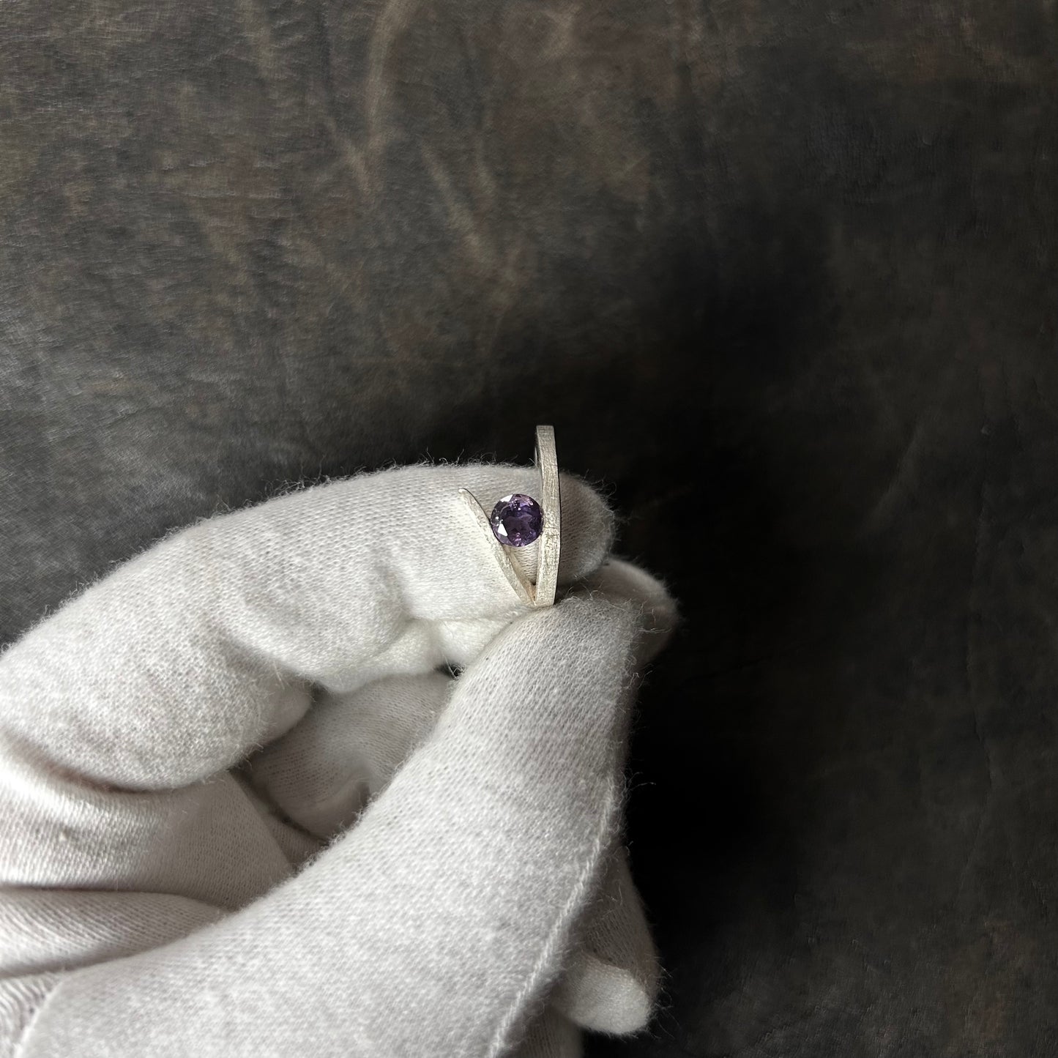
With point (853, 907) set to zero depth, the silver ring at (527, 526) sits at -48 millimeters.
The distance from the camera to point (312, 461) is 180 millimeters.
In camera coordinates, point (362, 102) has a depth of 177 millimeters.
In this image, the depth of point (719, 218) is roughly 184 millimeters.
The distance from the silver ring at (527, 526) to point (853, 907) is 90 millimeters.
